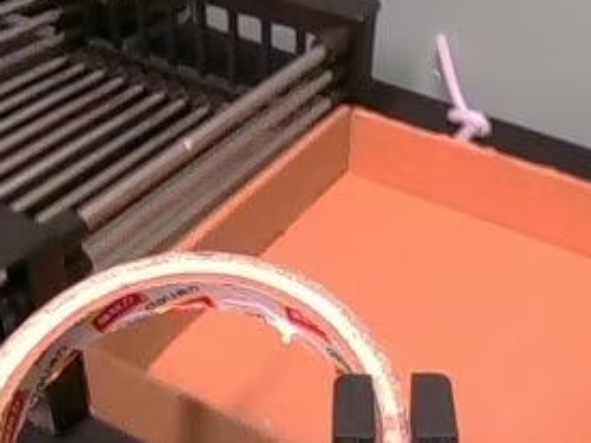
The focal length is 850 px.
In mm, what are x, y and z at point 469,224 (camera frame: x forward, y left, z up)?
(422, -87, -1)

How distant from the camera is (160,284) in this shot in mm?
195

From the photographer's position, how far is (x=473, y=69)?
0.52 metres

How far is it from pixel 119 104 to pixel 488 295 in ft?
0.80

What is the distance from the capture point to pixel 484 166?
0.41 meters

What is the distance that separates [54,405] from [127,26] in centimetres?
32.2

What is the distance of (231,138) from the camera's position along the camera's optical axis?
0.37 meters

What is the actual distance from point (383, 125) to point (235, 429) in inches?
7.94

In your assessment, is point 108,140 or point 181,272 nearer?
point 181,272

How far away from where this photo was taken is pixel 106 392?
12.28 inches

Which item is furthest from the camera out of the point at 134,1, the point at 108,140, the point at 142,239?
the point at 134,1

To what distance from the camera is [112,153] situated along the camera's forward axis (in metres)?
0.45

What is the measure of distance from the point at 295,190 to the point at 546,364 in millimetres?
143

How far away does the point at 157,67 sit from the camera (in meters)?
0.52

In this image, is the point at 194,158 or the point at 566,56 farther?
the point at 566,56

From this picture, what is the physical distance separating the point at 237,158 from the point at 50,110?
0.552 feet

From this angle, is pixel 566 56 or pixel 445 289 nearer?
pixel 445 289

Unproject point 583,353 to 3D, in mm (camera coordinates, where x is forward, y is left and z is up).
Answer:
(351, -120, -55)

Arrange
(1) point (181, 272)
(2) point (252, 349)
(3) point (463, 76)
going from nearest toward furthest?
(1) point (181, 272)
(2) point (252, 349)
(3) point (463, 76)

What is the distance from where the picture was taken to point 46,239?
0.887 ft

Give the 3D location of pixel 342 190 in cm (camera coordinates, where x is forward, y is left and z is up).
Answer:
(44.5, -2.5, 1.7)

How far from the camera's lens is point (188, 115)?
49.7 centimetres

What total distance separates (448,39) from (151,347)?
11.03 inches
